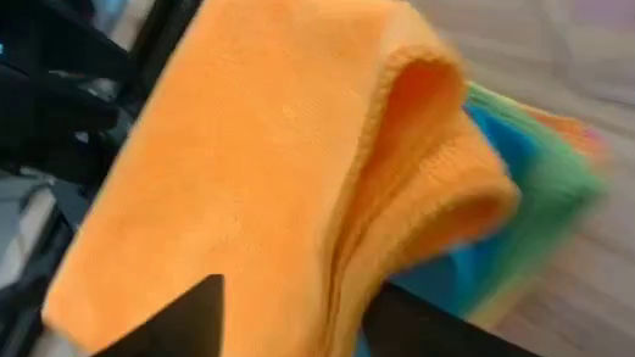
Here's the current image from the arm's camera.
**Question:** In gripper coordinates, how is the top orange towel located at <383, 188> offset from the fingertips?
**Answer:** 2.3 centimetres right, 2.6 centimetres up and 1.0 centimetres forward

